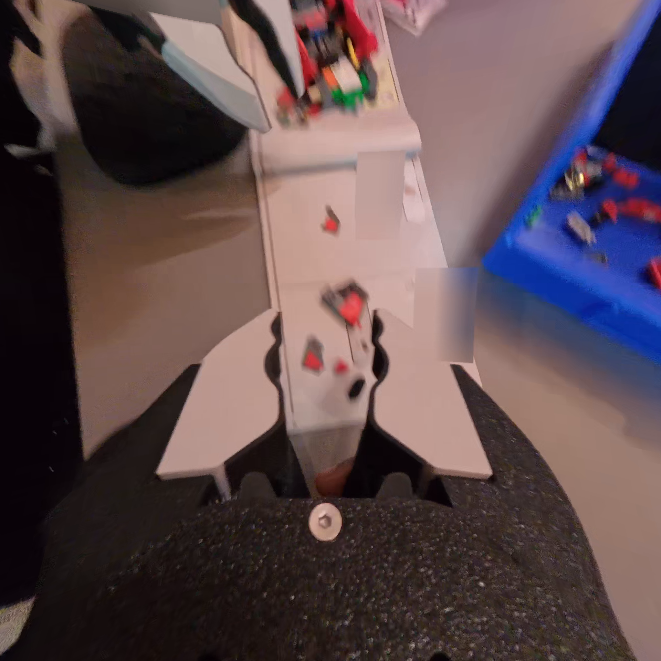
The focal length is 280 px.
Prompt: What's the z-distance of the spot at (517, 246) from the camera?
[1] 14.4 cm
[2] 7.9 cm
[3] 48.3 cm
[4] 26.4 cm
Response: 1

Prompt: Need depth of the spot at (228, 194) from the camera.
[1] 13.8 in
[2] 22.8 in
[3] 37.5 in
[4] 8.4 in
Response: 4

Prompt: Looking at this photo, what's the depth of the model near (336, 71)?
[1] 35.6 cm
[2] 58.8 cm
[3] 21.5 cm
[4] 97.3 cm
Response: 3

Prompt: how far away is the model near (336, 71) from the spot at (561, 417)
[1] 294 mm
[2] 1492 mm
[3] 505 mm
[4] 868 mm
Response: 1

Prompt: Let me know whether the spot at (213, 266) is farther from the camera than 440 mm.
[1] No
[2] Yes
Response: 1

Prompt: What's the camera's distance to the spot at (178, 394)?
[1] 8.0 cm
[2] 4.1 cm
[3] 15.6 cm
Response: 1

